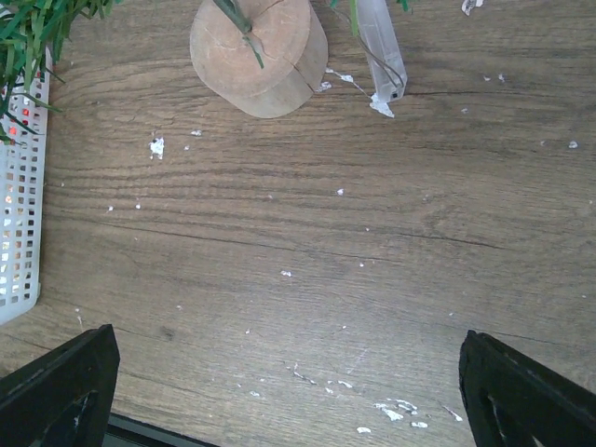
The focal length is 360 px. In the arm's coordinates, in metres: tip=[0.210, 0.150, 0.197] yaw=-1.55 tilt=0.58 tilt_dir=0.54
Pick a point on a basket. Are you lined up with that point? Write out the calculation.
Basket: at (23, 154)
Going straight down, the gripper lands at: (379, 282)
Offset right in the picture ≈ -0.328 m
Offset up in the picture ≈ 0.115 m
Picture right, in the arm's axes = (cos(yaw), sin(yaw)) = (cos(-1.55), sin(-1.55)) = (0.021, -1.000)
Picture up, in the arm's axes = (-sin(yaw), cos(yaw)) = (1.000, 0.021)
Move = offset right × picture right + offset up × picture up = -0.328 × (0.021, -1.000) + 0.115 × (1.000, 0.021) = (0.108, 0.330) m
Target = tip + move = (0.210, 0.150) + (0.108, 0.330) = (0.318, 0.480) m
Distance to move = √(0.108² + 0.330²) = 0.347 m
Lined up (within 0.02 m)? 0.347 ≥ 0.02, so no
